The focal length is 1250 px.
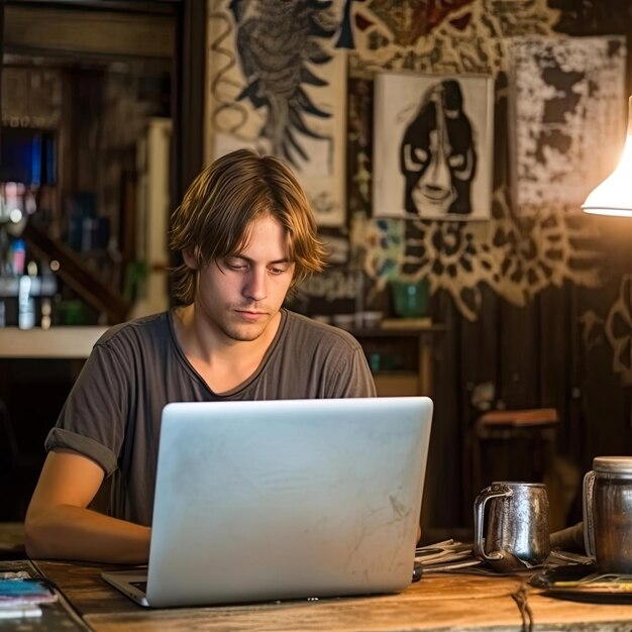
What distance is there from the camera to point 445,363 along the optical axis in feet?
16.3

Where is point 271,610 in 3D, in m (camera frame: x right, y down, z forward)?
(-0.06, 0.41, 1.74)

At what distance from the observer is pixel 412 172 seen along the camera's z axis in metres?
4.89

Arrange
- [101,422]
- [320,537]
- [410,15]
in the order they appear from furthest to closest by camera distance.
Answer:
[410,15] > [101,422] > [320,537]

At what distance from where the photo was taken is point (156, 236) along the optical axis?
24.4ft

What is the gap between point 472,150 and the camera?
4949mm

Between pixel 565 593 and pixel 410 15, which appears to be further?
pixel 410 15

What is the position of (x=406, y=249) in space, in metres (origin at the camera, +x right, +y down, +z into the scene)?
(0.36, -0.26, 4.92)

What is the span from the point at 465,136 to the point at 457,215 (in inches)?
12.3

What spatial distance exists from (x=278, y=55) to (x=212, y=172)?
2.31 metres

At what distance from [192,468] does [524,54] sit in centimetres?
367

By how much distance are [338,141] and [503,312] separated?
95cm

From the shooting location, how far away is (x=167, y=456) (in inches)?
64.5

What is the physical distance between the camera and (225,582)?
1.74m

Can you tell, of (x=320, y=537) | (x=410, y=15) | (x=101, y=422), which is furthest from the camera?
(x=410, y=15)

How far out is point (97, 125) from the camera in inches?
317

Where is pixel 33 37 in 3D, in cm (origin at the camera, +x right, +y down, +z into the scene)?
(-126, -124, 559)

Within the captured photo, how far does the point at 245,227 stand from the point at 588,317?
9.55 feet

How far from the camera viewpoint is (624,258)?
5059 millimetres

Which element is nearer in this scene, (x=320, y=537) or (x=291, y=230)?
(x=320, y=537)

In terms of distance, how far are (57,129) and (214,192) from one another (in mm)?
5627

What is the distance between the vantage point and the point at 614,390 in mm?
5051

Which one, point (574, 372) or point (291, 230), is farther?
point (574, 372)
